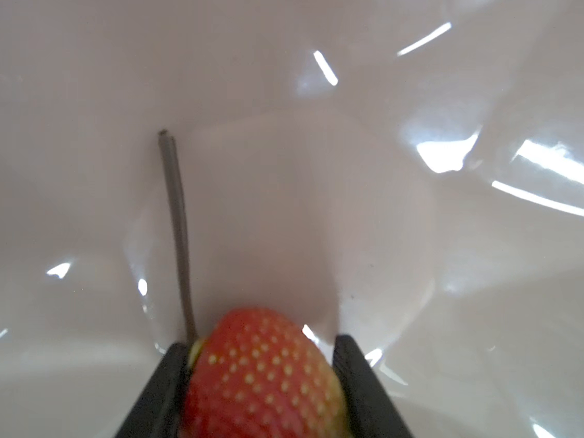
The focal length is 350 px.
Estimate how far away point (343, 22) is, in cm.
6.8
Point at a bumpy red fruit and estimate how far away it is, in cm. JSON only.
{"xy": [265, 433], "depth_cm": 7.0}
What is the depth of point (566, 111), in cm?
7.2
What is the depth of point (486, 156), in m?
0.077
